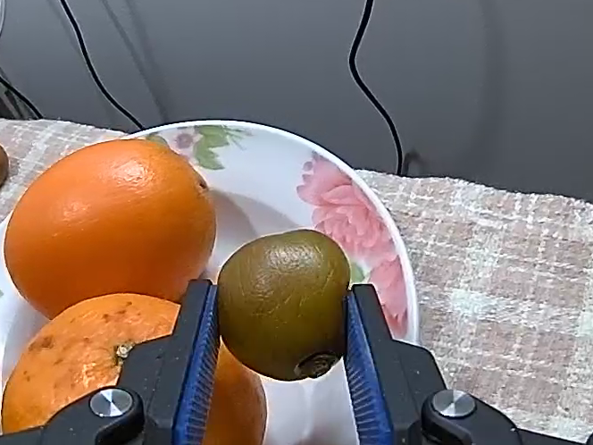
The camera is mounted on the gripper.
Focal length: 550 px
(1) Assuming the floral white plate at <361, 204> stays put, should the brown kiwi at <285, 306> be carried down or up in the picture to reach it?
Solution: up
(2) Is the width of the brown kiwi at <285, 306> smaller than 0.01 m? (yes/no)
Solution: no
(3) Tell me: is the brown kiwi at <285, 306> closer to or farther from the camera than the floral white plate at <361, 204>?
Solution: closer
